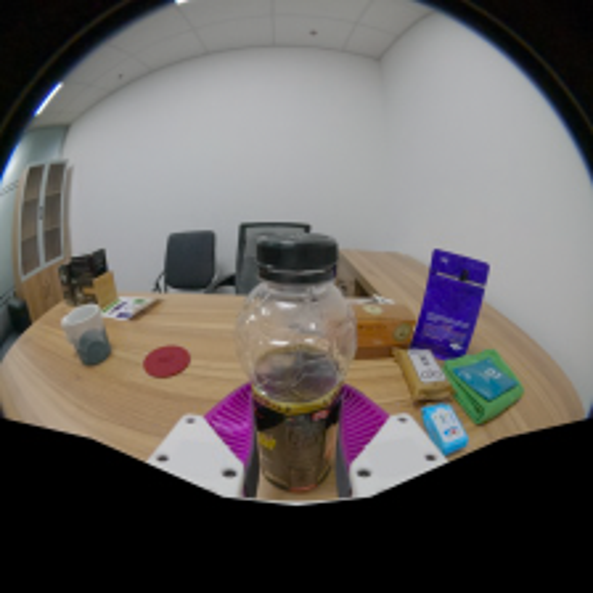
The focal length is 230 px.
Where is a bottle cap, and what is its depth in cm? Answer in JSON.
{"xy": [266, 244], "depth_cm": 9.0}
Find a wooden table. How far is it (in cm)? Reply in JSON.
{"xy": [160, 385], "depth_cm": 28.9}
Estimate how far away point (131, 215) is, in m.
1.518
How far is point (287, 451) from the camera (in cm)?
11.5
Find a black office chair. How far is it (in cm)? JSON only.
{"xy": [189, 260], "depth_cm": 140.8}
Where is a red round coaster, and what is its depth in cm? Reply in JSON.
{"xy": [168, 358], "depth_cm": 35.1}
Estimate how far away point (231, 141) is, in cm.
139.5
